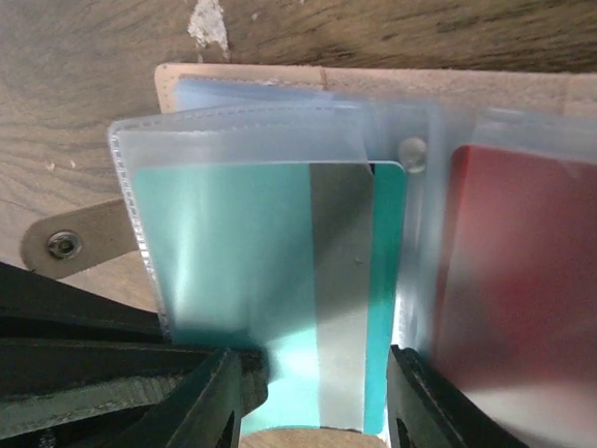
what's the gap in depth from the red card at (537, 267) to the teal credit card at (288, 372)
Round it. 4 cm
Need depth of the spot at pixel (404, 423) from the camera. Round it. 9 cm
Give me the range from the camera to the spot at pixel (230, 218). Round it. 9 cm
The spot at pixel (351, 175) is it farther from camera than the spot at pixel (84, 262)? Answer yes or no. no
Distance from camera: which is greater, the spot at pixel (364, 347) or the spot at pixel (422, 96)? the spot at pixel (364, 347)
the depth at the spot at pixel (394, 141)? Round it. 7 cm
